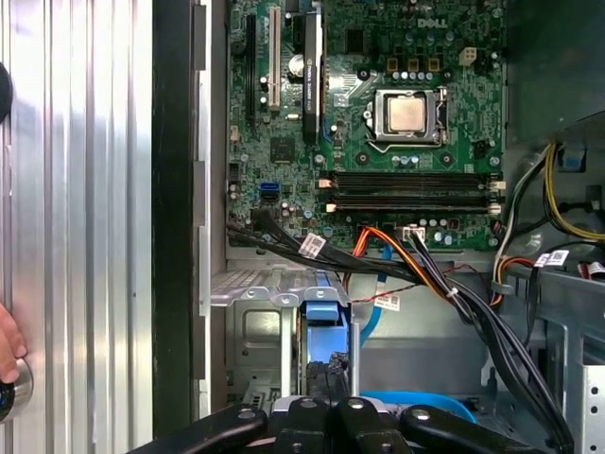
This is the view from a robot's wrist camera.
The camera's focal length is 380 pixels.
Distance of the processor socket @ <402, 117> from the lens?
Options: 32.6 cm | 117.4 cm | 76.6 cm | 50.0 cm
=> 32.6 cm
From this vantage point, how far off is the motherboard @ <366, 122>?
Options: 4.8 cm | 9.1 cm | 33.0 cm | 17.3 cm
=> 33.0 cm
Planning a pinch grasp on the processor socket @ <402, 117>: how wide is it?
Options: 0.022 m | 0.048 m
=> 0.048 m
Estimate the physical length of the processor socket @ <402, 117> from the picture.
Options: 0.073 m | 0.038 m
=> 0.073 m
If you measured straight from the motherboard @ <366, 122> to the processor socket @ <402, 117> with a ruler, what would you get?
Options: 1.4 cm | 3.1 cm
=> 3.1 cm
